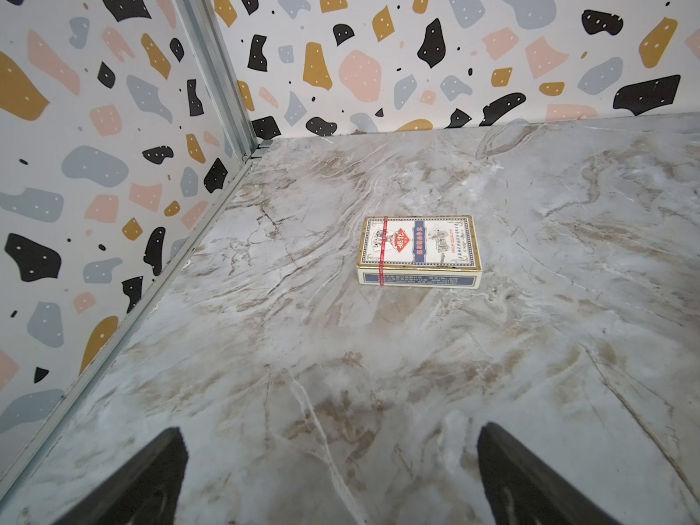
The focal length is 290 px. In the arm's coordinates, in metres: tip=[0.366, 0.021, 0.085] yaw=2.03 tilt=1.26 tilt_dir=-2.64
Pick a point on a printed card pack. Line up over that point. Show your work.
Printed card pack: pixel (419, 250)
Spot straight below the gripper: (355, 493)
Error right in the image ≈ 0.059 m
Error up in the image ≈ 0.137 m
Image right, in the arm's axes = (cos(yaw), sin(yaw)) = (cos(2.03), sin(2.03)) = (-0.443, 0.896)
Image up, in the arm's axes = (-sin(yaw), cos(yaw)) = (-0.896, -0.443)
Move = error right × image right + error up × image up = 0.059 × (-0.443, 0.896) + 0.137 × (-0.896, -0.443) = (-0.149, -0.008) m
Goal = tip + move = (0.366, 0.021) + (-0.149, -0.008) = (0.217, 0.013) m
Length of the move = √((-0.149)² + (-0.008)²) = 0.149 m
Already lined up (within 0.02 m)? 0.149 ≥ 0.02, so no
